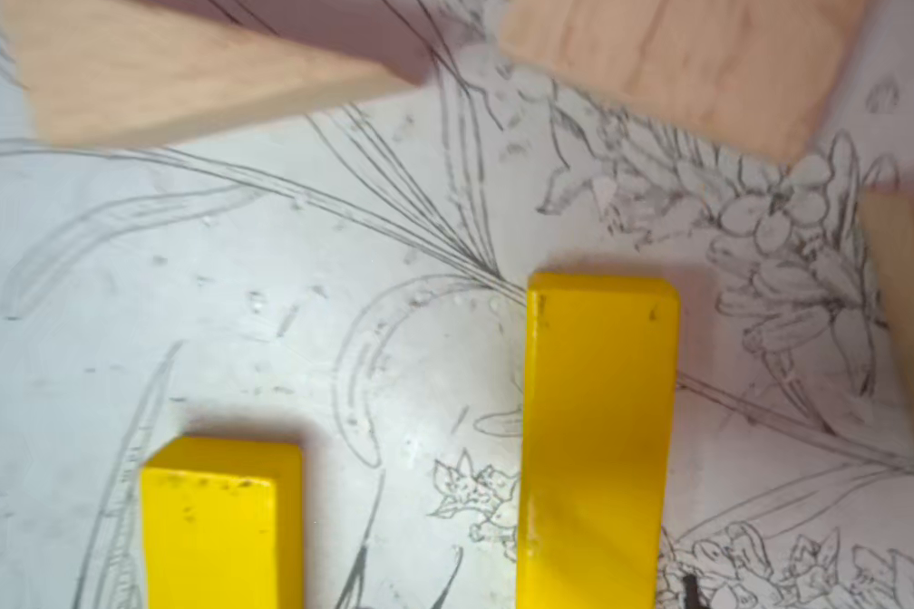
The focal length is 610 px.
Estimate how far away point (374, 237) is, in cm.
13.2
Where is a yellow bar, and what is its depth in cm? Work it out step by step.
Location: (602, 325)
Edges: (520, 492), (663, 499)
Size in the image = √((663 - 520)² + (499 - 492)²) = 143 px
Actual size ≈ 2.9 cm
Depth = focal length × actual size / size in the image = 610 × 2.9 / 143 = 12.4 cm
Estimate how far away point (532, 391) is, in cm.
12.2
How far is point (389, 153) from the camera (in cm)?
12.8
